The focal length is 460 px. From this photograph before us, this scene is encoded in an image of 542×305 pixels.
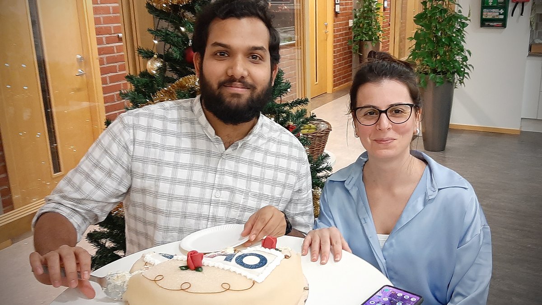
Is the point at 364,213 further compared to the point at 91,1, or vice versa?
the point at 91,1

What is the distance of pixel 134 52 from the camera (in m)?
2.85

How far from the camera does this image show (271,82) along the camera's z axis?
60.7 inches

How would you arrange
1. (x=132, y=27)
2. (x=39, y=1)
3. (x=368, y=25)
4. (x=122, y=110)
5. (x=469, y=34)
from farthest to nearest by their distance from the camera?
1. (x=368, y=25)
2. (x=469, y=34)
3. (x=122, y=110)
4. (x=39, y=1)
5. (x=132, y=27)

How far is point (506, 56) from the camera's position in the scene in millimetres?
5309

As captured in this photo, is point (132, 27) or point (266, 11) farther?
point (132, 27)

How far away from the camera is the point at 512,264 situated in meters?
2.86

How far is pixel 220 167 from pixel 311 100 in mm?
5985

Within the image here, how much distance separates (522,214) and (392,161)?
2707 millimetres

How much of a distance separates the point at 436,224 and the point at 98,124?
124 inches

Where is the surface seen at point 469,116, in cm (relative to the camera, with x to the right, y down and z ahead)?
(249, -45, 573)

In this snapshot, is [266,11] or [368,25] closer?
[266,11]

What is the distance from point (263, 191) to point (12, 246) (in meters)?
2.28

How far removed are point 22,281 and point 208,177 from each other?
1.83 meters

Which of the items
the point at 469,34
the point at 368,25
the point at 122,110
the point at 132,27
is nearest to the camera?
the point at 132,27

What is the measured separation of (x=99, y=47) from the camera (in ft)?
12.1

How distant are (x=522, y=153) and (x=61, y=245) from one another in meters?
4.82

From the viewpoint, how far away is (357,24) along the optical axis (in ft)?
26.2

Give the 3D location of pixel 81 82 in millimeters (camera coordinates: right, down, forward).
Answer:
(-1533, -565, 3689)

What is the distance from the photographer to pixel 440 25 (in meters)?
4.66

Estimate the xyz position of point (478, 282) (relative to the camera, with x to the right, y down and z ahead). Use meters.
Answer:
(0.57, 0.35, 1.25)

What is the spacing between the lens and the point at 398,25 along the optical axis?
261 inches

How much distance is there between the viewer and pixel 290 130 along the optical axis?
6.50 feet
